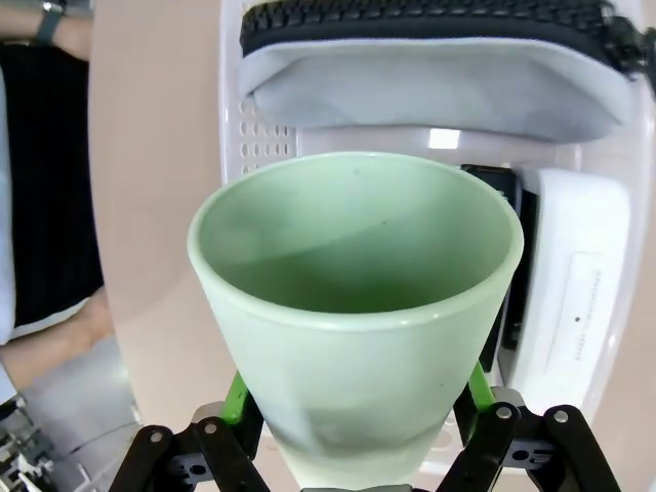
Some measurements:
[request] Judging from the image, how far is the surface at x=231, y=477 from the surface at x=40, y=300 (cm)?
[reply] ~41.9 cm.
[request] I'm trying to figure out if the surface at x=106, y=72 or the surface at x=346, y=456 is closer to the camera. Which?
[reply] The surface at x=346, y=456.
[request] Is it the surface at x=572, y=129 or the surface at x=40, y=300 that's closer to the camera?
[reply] The surface at x=572, y=129.
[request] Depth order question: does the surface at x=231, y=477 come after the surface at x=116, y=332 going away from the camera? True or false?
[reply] False.
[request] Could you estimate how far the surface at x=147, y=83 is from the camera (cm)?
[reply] ~27.3 cm.
